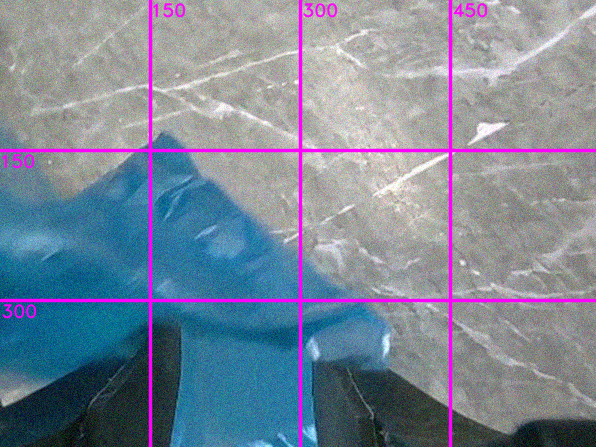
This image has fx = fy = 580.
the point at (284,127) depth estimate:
42.6 cm
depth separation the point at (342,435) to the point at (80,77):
37.9 cm
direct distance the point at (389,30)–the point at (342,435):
38.0 cm
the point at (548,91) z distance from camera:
39.5 cm
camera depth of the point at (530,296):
37.8 cm
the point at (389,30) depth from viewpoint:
42.2 cm
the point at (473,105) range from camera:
40.3 cm
